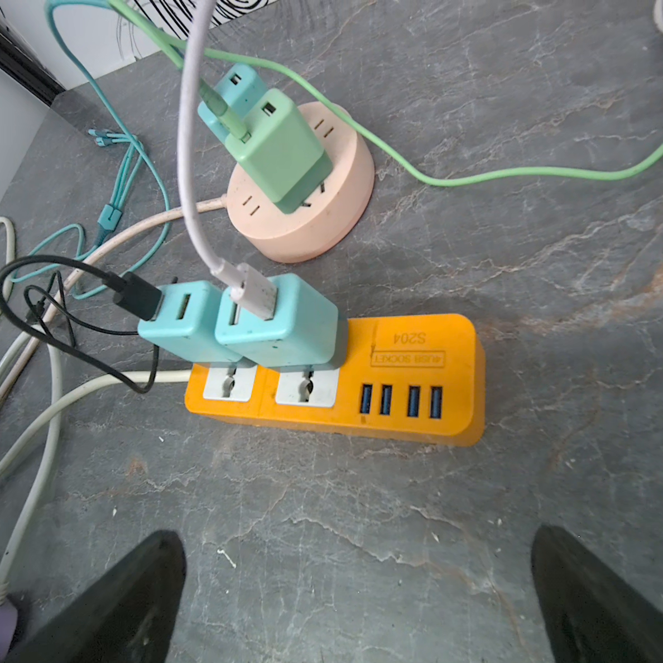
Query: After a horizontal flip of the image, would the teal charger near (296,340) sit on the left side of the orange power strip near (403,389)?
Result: no
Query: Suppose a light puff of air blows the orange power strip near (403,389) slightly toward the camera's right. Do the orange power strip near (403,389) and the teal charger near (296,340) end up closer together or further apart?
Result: further apart
